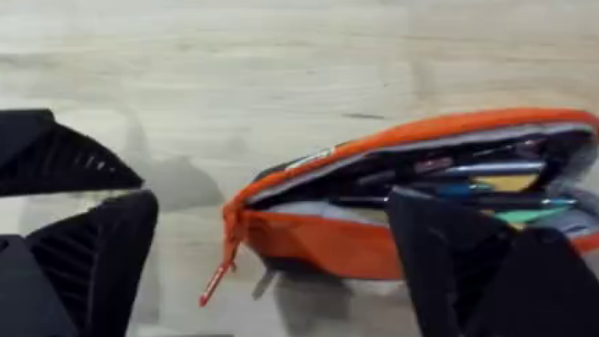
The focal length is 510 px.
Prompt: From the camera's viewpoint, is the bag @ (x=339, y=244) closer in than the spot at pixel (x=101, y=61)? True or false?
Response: True.

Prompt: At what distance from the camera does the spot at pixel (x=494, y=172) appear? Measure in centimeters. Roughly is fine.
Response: The spot at pixel (x=494, y=172) sits about 32 centimeters away.

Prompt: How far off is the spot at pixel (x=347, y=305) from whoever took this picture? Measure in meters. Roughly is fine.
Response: Its depth is about 0.36 meters.

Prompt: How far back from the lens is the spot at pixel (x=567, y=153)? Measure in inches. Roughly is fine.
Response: I'd say 12 inches.

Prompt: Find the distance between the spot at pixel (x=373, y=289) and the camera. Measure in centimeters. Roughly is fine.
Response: Maybe 36 centimeters.

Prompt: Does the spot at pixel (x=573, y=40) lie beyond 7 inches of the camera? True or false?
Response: True.

